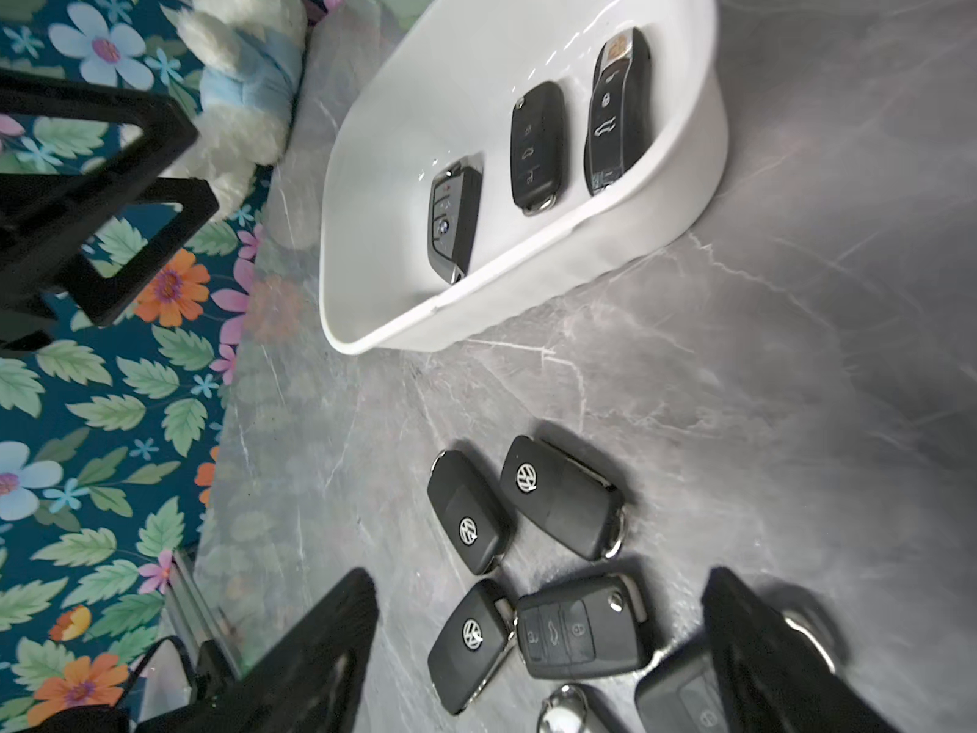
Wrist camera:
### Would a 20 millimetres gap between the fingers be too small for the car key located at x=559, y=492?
Yes

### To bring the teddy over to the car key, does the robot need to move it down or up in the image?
Down

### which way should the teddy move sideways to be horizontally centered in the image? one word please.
Right

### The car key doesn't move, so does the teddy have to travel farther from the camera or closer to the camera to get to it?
Closer

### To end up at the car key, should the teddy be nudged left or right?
Right

